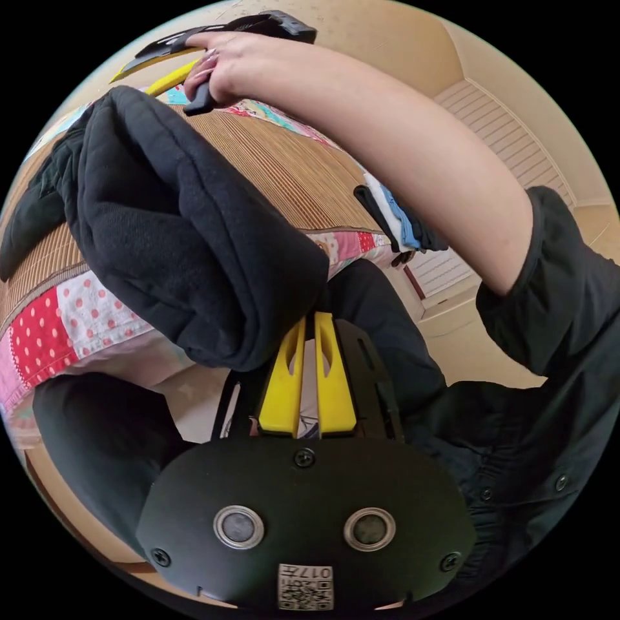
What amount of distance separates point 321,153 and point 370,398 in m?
1.161

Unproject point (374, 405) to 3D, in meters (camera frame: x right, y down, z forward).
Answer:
(0.025, 0.036, 0.067)

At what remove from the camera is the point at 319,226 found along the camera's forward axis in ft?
1.346

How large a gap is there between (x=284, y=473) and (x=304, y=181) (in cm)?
64.1

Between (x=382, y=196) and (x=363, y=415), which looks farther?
(x=382, y=196)

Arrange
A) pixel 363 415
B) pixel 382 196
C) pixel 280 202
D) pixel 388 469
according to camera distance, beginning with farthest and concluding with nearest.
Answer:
pixel 382 196, pixel 280 202, pixel 363 415, pixel 388 469

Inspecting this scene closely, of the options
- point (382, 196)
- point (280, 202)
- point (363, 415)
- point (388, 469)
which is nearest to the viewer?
point (388, 469)

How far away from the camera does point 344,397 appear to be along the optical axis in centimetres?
7.2

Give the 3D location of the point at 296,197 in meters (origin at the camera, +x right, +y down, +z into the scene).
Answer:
(-0.044, -0.307, 0.411)

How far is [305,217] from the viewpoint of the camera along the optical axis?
1.289 ft

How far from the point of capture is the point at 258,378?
7.8 cm

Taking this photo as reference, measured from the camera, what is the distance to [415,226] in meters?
0.597

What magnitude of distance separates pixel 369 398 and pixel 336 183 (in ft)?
2.740

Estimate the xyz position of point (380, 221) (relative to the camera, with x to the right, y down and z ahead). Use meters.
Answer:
(0.293, -0.419, 0.708)

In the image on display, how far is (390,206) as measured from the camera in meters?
0.638

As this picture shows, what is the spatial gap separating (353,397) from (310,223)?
407 millimetres

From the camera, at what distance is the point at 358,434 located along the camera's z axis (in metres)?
0.059

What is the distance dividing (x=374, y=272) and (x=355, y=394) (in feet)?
1.492

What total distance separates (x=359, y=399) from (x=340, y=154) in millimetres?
1519

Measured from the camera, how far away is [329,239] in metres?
0.409

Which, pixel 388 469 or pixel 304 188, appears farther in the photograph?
pixel 304 188

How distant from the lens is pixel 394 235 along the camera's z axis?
694 mm
